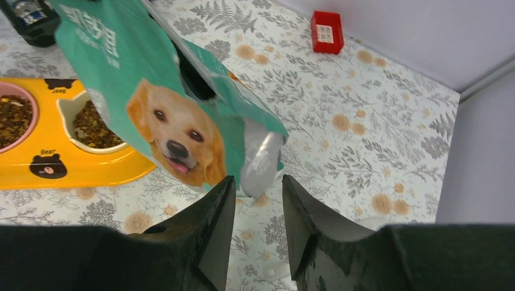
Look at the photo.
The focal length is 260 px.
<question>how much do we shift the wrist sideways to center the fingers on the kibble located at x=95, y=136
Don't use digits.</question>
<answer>Eleven inches to the left</answer>
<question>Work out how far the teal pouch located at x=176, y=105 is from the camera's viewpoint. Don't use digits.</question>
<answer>Eight inches</answer>
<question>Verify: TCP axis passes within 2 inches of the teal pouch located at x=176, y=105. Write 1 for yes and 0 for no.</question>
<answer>0</answer>
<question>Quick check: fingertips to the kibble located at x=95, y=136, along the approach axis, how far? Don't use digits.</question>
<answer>Eight inches</answer>
